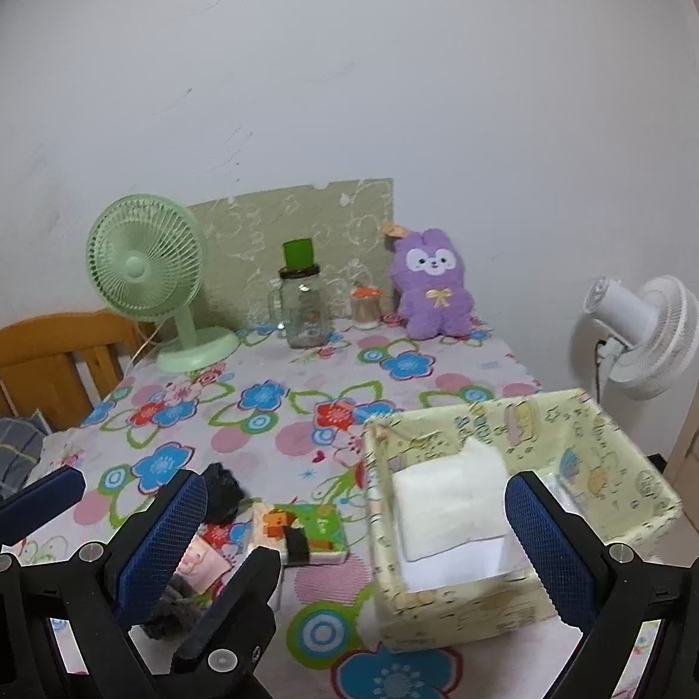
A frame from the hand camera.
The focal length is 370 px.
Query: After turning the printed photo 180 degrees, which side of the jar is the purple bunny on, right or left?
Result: left
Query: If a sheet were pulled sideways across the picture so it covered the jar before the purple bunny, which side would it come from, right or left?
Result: left
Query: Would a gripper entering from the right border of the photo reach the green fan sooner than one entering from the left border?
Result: no
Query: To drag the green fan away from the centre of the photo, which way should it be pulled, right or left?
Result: left
